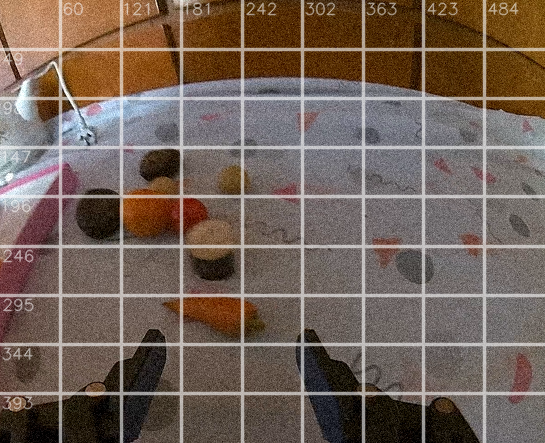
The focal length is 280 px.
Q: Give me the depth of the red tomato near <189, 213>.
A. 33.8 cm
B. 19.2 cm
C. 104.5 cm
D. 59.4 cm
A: B.
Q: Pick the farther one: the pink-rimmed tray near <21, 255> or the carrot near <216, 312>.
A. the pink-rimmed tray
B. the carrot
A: A.
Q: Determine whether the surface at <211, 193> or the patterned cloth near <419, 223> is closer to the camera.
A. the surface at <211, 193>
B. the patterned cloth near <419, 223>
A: B.
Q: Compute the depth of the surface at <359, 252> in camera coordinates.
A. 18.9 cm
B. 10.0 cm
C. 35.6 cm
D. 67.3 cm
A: A.
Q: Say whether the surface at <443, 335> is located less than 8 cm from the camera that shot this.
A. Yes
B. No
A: B.
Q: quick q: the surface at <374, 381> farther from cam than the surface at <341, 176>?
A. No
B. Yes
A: A.
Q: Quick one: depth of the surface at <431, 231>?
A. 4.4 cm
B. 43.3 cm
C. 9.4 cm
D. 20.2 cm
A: D.
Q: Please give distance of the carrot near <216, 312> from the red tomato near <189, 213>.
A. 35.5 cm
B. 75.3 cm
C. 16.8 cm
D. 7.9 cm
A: D.
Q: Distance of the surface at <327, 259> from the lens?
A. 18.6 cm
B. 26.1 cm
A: A.
